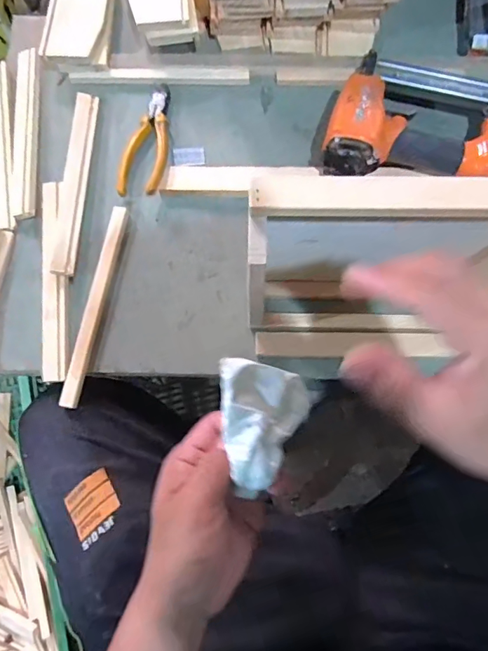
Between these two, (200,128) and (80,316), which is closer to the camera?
(80,316)

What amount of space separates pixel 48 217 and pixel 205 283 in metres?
0.192

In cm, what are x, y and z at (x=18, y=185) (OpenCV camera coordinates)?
(-26.5, -16.4, 53.5)

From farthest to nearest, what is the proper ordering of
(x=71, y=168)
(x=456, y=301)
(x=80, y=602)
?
(x=71, y=168), (x=80, y=602), (x=456, y=301)

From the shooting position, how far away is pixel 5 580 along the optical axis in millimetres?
824

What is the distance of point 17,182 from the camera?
0.536 metres

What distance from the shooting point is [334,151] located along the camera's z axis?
484 mm

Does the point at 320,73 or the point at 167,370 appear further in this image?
the point at 320,73

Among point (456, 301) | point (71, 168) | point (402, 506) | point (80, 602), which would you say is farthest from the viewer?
point (71, 168)

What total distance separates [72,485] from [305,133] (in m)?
0.473

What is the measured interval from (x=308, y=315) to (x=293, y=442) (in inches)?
21.82

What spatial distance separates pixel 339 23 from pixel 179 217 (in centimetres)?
32.6

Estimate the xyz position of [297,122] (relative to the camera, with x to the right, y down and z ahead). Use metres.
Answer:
(0.065, -0.248, 0.556)

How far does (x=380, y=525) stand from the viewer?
465 mm

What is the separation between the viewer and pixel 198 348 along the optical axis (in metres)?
0.500

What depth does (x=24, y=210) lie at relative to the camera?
0.523m

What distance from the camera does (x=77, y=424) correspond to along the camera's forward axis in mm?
475

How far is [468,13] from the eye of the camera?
57.5 cm

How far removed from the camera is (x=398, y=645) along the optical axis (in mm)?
386

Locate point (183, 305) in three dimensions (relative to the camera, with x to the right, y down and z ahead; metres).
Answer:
(-0.068, -0.022, 0.508)

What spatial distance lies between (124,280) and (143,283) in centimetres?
2.1

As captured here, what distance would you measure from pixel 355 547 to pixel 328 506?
50.9 centimetres

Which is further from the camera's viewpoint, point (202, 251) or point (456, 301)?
point (202, 251)
